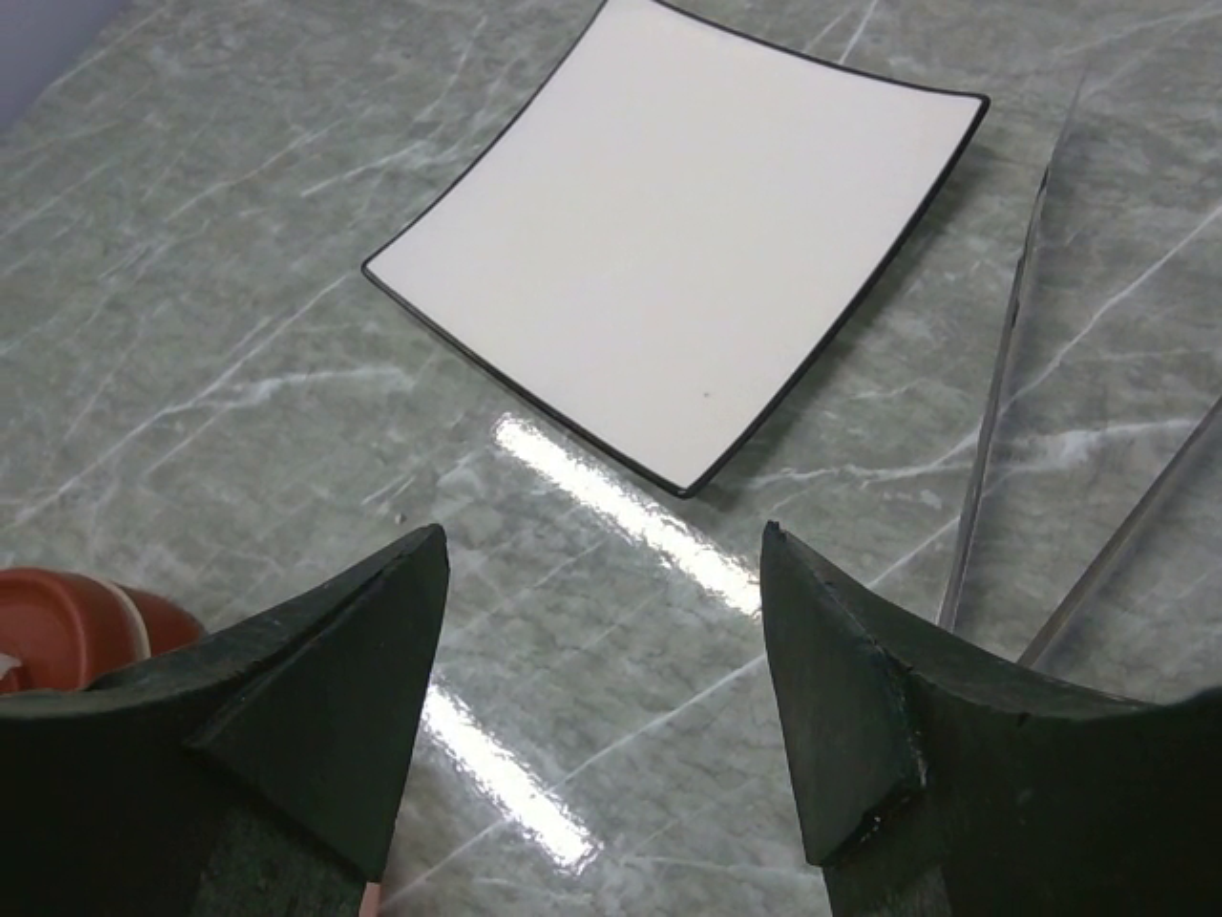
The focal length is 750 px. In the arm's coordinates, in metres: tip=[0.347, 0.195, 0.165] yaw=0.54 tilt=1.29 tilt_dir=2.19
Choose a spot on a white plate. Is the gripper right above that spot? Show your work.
White plate: at (688, 251)
Spot straight below the gripper: (727, 658)
Gap right in the picture ≈ -0.006 m
Gap up in the picture ≈ 0.177 m
Picture right, in the arm's axes = (cos(yaw), sin(yaw)) = (cos(0.54), sin(0.54)) = (0.858, 0.514)
Picture up, in the arm's axes = (-sin(yaw), cos(yaw)) = (-0.514, 0.858)
Move = gap right × picture right + gap up × picture up = -0.006 × (0.858, 0.514) + 0.177 × (-0.514, 0.858) = (-0.096, 0.149) m
Goal = tip + move = (0.347, 0.195) + (-0.096, 0.149) = (0.251, 0.344) m
Distance to move = √((-0.096)² + 0.149²) = 0.177 m
Lined up (within 0.02 m)? 0.177 ≥ 0.02, so no
